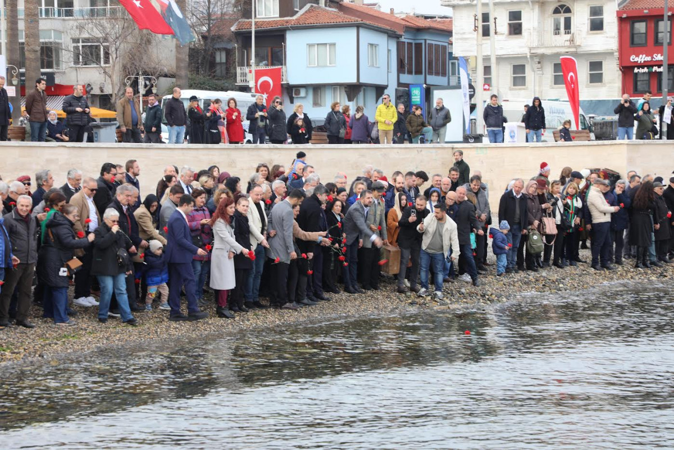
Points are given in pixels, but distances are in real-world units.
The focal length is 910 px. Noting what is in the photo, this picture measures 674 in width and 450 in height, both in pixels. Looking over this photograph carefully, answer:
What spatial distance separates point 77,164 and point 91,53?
38.8 m

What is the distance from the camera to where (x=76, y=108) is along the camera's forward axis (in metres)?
20.8

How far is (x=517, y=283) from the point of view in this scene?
1670cm

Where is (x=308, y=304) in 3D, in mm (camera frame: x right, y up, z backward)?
(-453, -1246, -14320)

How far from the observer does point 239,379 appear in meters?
10.1

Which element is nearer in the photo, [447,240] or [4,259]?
[4,259]

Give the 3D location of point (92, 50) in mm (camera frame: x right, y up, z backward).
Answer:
(-15190, 10855, -56875)

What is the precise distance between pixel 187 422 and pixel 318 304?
6012mm

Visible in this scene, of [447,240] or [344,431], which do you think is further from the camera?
[447,240]

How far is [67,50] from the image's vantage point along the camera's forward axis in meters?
56.6

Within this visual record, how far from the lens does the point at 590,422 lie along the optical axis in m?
8.53

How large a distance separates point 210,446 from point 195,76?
169 feet

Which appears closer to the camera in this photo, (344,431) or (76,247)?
(344,431)

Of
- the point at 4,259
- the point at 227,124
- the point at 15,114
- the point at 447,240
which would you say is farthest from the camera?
the point at 15,114

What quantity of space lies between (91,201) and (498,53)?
47874mm

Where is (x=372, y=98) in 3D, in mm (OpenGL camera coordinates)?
(2330, 8370, -60656)

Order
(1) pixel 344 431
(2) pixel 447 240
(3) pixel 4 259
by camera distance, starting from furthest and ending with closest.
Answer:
(2) pixel 447 240 → (3) pixel 4 259 → (1) pixel 344 431

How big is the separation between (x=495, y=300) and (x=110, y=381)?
24.7 ft

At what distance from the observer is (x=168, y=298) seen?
13.0 metres

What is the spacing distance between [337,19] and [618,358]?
162 feet

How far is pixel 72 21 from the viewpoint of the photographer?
57.3 metres

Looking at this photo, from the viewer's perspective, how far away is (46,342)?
37.2ft

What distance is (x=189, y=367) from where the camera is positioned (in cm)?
1054
